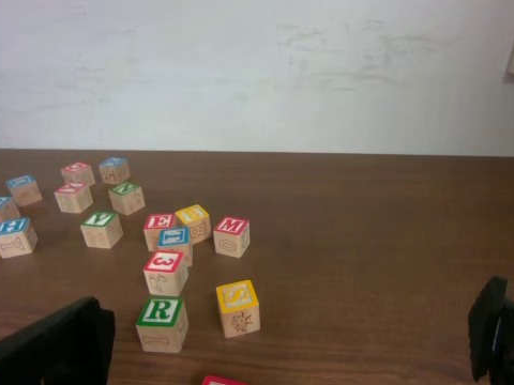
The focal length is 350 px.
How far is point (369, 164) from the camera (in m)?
0.58
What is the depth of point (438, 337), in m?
0.29
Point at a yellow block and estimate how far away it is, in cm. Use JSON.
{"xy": [237, 295], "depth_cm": 28.9}
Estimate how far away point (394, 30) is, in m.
0.52
